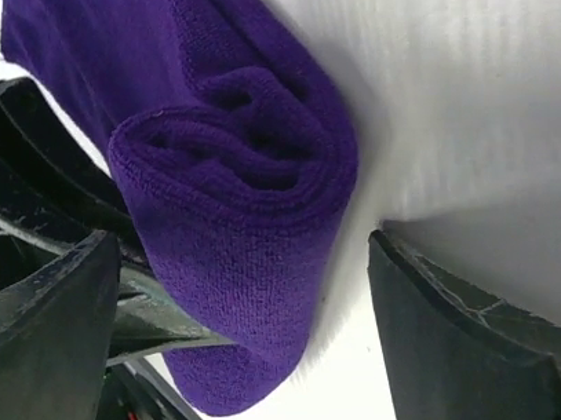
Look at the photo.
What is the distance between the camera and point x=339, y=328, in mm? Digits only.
192
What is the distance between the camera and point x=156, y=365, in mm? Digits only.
444
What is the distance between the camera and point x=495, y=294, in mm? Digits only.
128
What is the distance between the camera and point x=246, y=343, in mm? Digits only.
175
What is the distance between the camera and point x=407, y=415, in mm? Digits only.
119
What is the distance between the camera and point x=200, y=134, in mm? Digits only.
144
